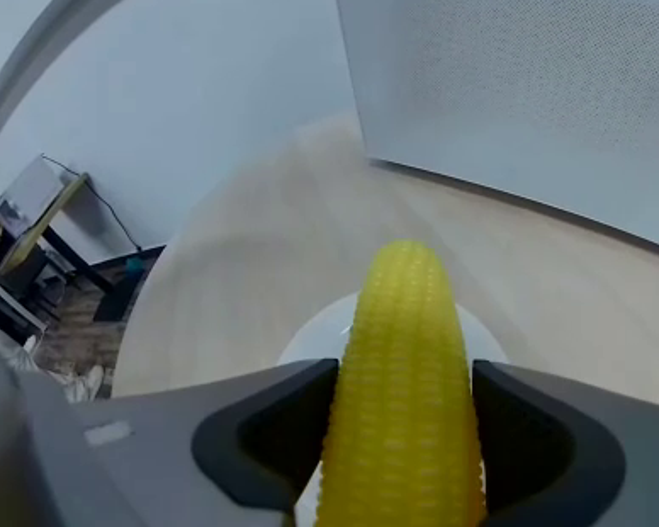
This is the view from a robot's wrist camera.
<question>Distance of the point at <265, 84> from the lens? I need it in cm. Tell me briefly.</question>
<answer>78.4 cm or so.</answer>
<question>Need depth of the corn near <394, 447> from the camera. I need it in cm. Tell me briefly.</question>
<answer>6.2 cm.</answer>
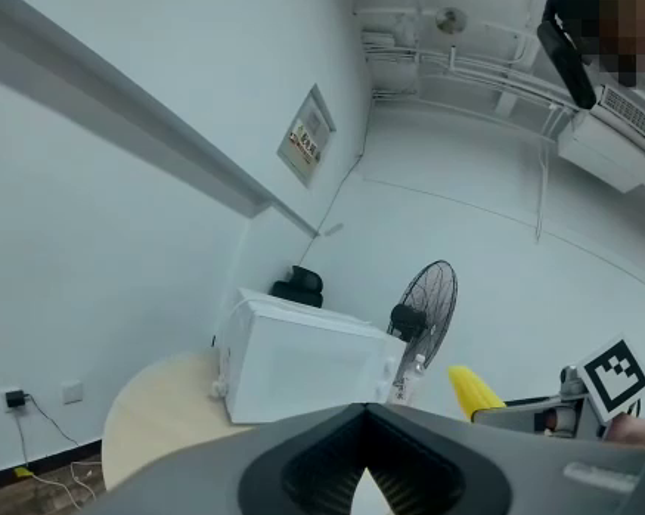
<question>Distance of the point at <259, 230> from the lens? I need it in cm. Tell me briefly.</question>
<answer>140.4 cm or so.</answer>
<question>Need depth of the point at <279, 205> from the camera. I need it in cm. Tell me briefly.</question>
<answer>145.7 cm.</answer>
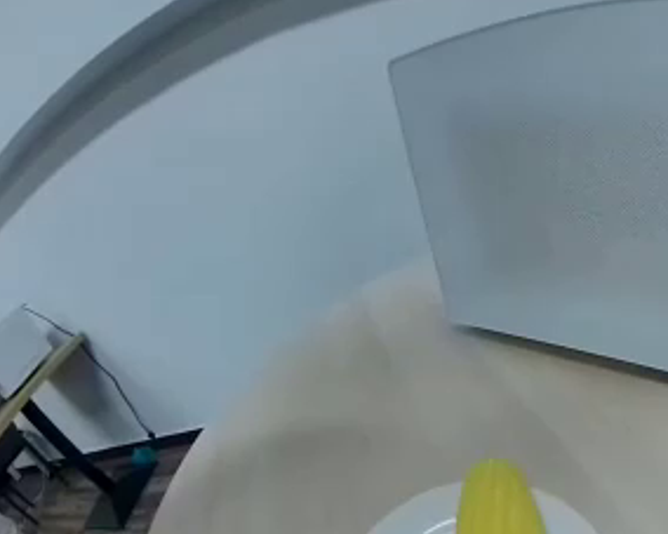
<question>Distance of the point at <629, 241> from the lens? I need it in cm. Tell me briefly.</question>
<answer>17.3 cm or so.</answer>
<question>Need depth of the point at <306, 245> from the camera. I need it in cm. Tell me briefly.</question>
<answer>124.2 cm.</answer>
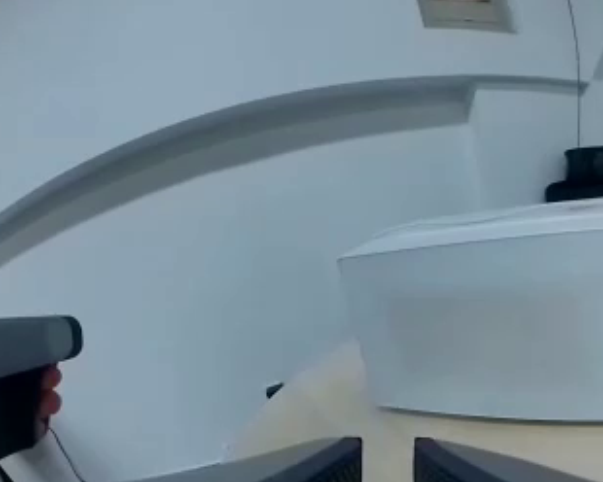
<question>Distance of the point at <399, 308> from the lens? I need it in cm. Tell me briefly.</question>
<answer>33.4 cm or so.</answer>
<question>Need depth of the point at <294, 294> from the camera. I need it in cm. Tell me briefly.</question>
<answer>118.7 cm.</answer>
